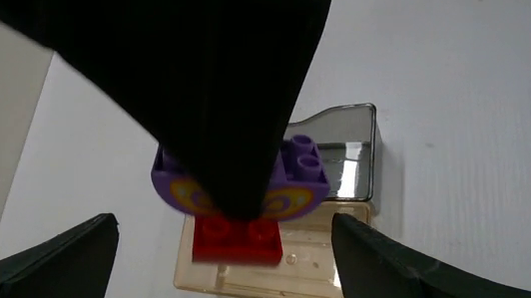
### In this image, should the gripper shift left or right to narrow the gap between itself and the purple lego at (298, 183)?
right

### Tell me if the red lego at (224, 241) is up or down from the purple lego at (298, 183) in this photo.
down

